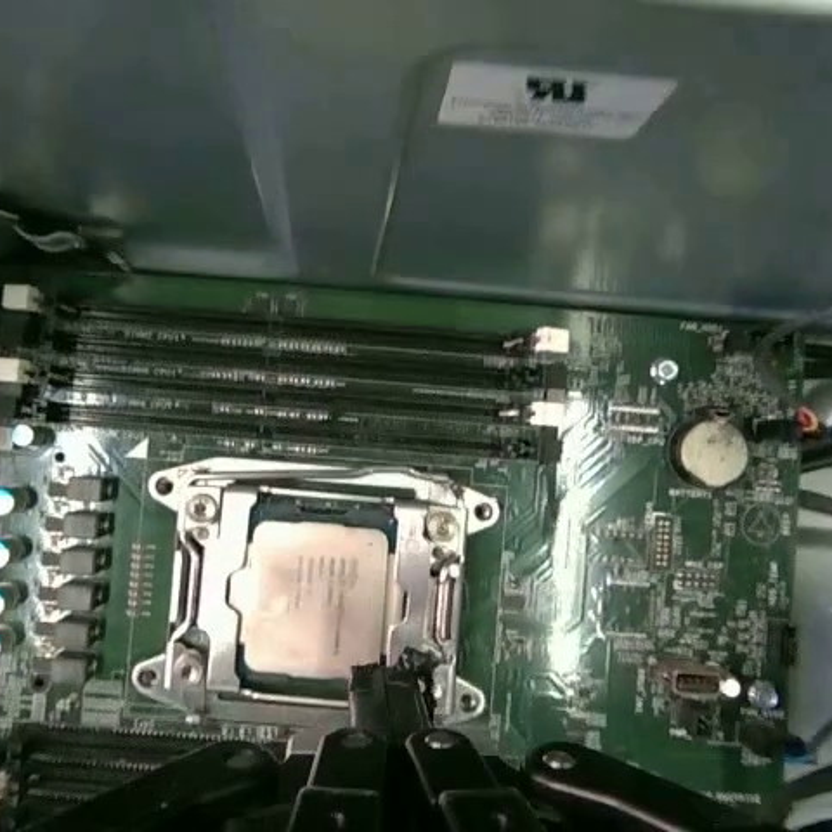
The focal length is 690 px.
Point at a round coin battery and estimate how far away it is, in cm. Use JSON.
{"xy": [709, 451], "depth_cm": 20.3}
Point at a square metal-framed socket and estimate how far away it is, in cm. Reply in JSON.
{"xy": [441, 574], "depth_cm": 19.9}
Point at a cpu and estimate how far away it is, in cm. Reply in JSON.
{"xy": [312, 598], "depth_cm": 19.7}
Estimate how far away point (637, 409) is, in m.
0.21
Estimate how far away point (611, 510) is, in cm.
20.8
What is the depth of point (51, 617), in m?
0.20
